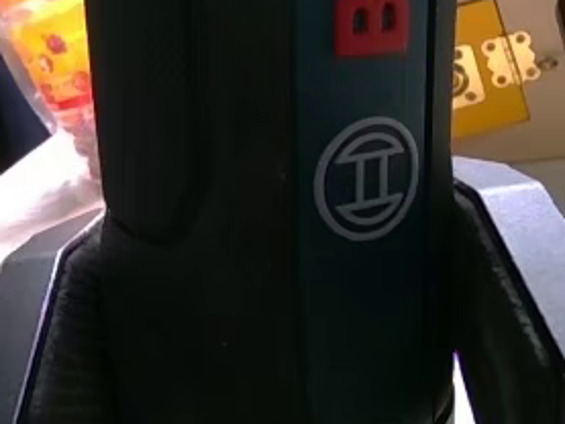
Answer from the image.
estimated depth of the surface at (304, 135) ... 2.6 inches
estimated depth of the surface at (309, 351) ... 2.9 inches
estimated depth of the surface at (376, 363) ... 3.0 inches
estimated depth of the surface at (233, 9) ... 2.4 inches
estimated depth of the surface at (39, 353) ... 2.6 inches
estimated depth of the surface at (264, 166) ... 2.6 inches
